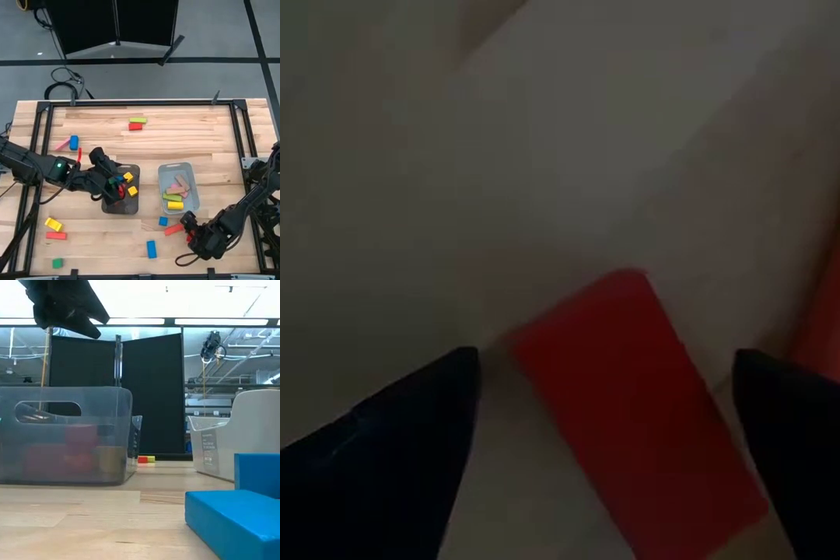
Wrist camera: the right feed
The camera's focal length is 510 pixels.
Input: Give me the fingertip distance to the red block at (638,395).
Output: roughly 1.5 cm
